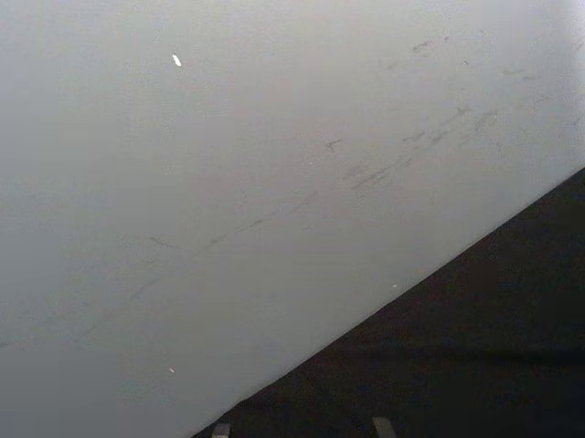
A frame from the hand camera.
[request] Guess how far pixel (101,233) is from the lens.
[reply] Roughly 37.7 cm.
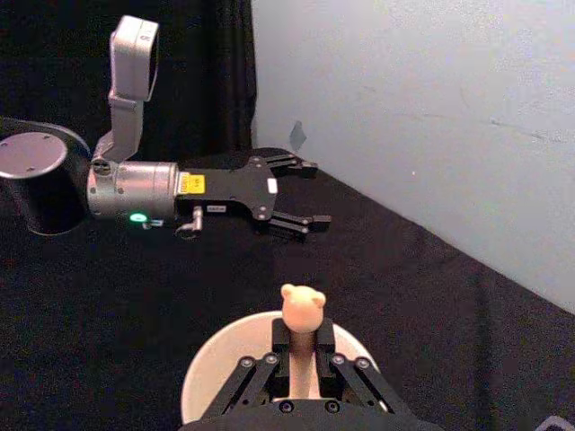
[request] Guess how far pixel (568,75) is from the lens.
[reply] Roughly 35.3 cm.
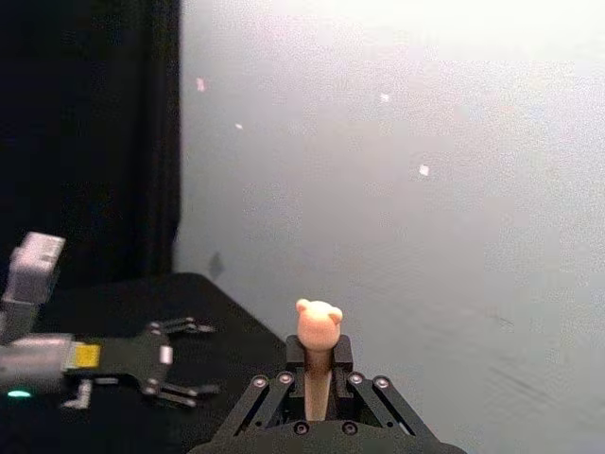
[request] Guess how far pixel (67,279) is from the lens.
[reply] Roughly 90.7 cm.
